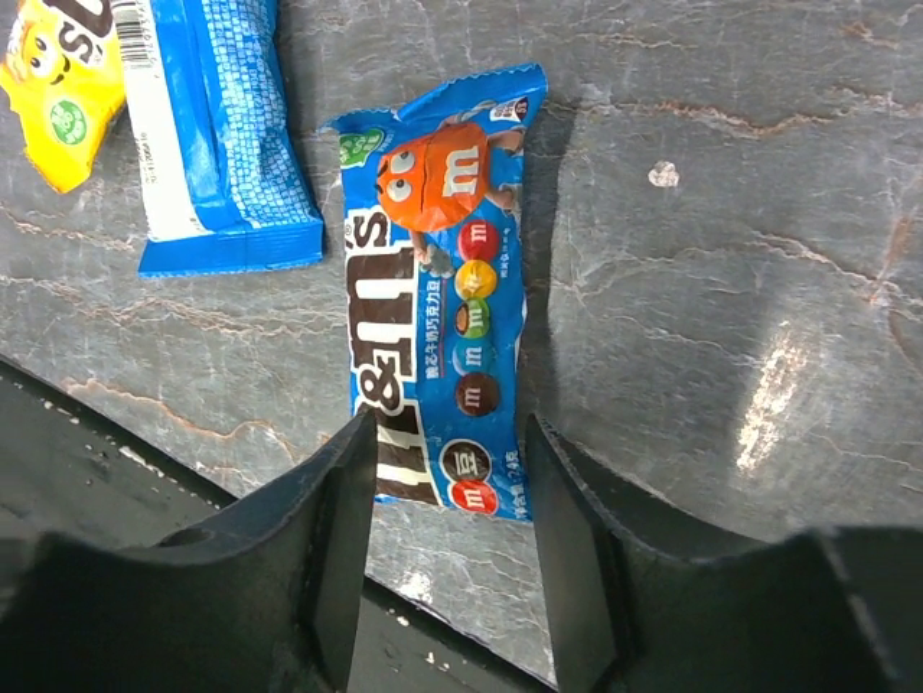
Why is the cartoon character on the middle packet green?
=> The cartoon character on the middle packet is actually orange, not green.
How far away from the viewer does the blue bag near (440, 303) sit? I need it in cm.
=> 13.7 cm.
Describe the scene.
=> A dark two-fingered gripper reaches over a grey, marble-patterned surface with brownish veins. A blue candy packet lies near its fingertips, with another blue packet and part of a yellow one at the upper left. A dark area borders the surface at the lower left.
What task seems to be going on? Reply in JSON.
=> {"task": "picking up a candy packet", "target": "blue M&M's packet"}
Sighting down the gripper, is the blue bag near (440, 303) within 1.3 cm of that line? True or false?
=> False.
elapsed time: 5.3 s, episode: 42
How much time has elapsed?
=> 5.3 s
